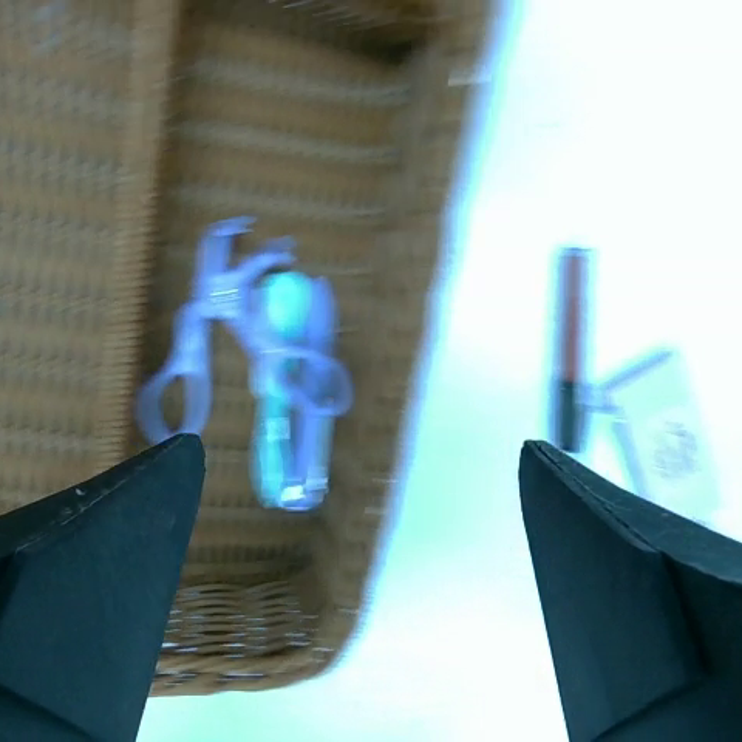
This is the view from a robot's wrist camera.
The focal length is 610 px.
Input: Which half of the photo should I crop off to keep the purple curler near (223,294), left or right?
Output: right
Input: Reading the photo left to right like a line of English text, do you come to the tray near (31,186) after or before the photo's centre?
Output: before
